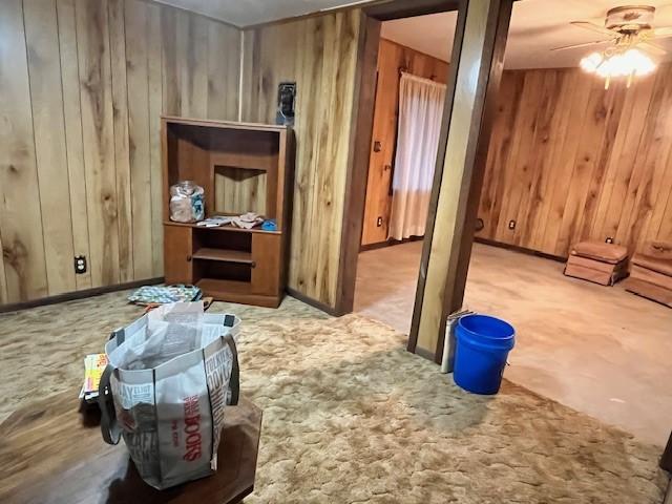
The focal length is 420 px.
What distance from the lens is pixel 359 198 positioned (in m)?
2.95

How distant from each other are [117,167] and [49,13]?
964 millimetres

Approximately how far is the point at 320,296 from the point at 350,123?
128cm

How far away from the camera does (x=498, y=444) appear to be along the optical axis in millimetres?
1859

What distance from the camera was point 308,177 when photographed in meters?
3.16

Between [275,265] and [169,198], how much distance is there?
3.03ft

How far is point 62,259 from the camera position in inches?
112

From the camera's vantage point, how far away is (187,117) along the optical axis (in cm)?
329

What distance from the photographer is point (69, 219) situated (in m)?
2.83

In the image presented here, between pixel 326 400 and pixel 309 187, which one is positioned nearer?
pixel 326 400

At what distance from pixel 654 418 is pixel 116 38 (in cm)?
391

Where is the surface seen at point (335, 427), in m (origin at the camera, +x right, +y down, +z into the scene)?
(0.00, 0.79, 1.88)

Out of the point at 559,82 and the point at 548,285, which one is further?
the point at 559,82

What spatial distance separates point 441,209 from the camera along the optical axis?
7.88 ft

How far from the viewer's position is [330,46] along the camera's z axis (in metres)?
2.85

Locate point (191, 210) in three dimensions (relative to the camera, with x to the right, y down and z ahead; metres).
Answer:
(-1.08, -0.31, 3.13)

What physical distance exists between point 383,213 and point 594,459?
12.0 ft

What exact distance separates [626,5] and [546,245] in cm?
316

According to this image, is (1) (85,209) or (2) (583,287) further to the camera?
(2) (583,287)

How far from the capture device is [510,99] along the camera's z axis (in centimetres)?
553

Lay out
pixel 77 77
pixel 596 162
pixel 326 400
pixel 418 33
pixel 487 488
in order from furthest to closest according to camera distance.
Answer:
1. pixel 596 162
2. pixel 418 33
3. pixel 77 77
4. pixel 326 400
5. pixel 487 488

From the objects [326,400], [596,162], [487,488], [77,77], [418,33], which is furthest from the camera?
[596,162]

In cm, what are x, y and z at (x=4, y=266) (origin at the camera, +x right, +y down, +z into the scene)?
(-208, 9, 263)
